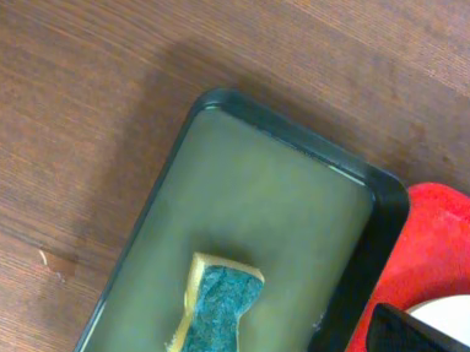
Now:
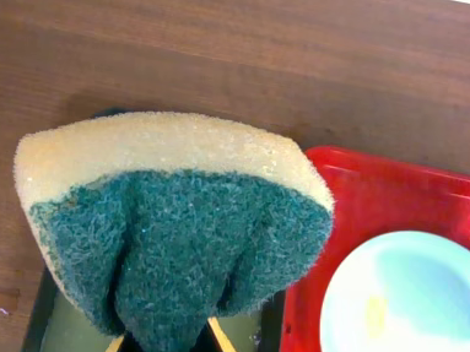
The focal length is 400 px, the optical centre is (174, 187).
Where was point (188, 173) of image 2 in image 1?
moved
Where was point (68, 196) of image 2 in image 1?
moved
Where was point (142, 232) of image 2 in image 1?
moved
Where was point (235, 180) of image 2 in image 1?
moved
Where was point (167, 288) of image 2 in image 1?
moved
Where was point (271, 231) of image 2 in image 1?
moved
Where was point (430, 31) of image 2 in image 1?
out of view
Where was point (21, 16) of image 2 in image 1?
out of view
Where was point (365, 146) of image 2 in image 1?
out of view
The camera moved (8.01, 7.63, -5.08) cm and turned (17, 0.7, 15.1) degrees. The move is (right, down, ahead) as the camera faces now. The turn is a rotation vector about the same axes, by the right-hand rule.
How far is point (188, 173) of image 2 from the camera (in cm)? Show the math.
Same point in image 1: it moved, so can't triangulate
Depth ≈ 5.8 cm
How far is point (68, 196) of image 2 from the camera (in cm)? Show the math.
Same point in image 1: it moved, so can't triangulate
Depth ≈ 5.5 cm
